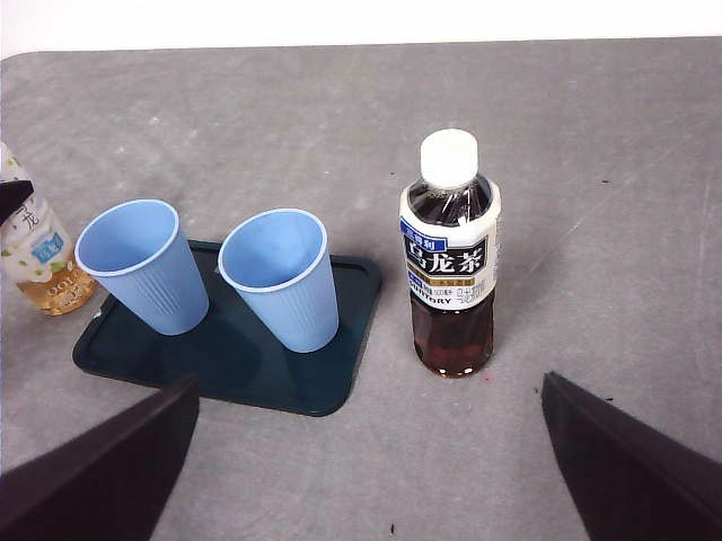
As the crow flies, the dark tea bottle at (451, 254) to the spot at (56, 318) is 419 millimeters.
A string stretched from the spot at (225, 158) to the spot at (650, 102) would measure 503 millimeters.
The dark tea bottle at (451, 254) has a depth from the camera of 288 millimeters.
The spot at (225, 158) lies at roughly 630 millimeters from the camera.
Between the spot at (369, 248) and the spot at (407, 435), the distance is 192 millimeters.
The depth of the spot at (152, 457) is 101 millimeters.
